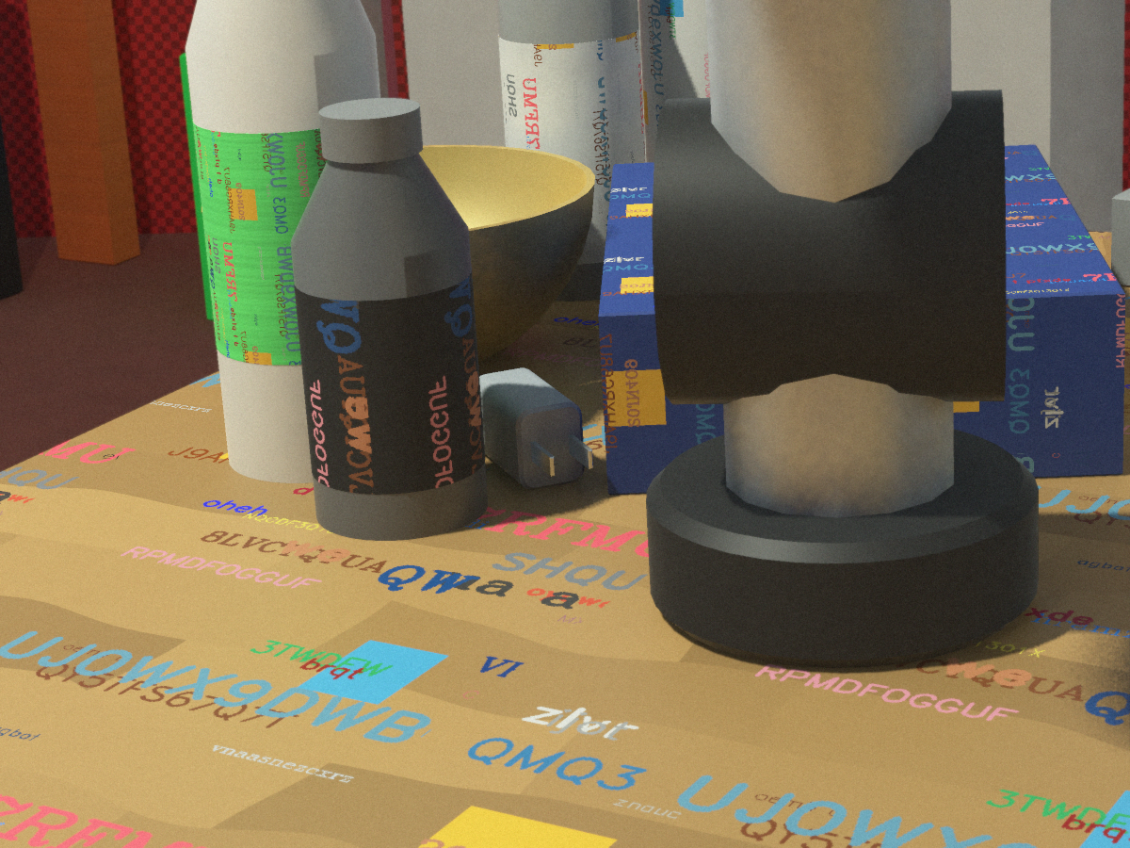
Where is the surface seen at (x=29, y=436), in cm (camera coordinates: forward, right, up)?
(343.9, -71.7, -1.7)

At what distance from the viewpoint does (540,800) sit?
1.998 ft

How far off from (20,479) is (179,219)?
364.7 centimetres

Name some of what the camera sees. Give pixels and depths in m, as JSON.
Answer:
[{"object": "bottle", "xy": [387, 334], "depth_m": 0.755}]

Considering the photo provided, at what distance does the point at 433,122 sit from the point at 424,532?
2.14 meters

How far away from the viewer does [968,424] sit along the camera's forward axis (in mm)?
789

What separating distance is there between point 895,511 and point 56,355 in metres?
3.23

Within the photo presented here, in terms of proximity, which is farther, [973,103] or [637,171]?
[637,171]

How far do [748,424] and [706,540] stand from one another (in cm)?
3.4

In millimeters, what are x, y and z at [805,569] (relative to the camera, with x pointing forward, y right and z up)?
(659, 62, -37)

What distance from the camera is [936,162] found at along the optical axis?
0.65 m

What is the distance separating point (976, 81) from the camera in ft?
8.28

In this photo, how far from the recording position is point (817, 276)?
2.121 feet

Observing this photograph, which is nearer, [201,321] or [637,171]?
[637,171]

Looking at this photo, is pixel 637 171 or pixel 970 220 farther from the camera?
pixel 637 171

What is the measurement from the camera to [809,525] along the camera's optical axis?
672 millimetres

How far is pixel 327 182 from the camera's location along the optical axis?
75.8cm

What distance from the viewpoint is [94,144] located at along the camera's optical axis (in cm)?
419.8
